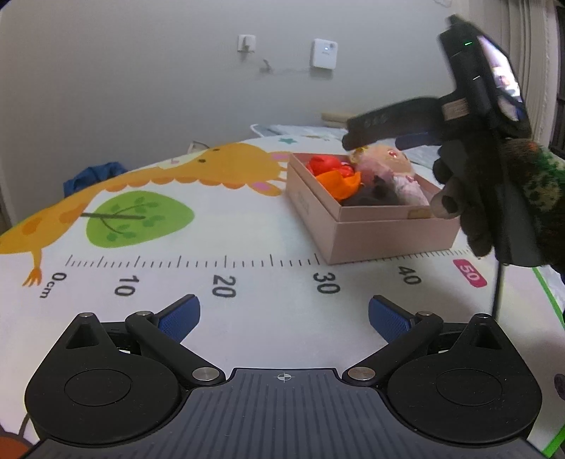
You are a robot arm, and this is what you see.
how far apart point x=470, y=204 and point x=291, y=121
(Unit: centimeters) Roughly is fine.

123

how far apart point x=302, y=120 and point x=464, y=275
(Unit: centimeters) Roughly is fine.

120

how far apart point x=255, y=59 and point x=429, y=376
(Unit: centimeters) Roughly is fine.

133

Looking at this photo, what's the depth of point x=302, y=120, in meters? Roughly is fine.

1.28

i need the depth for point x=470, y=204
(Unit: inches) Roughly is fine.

7

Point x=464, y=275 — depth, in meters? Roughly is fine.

0.27

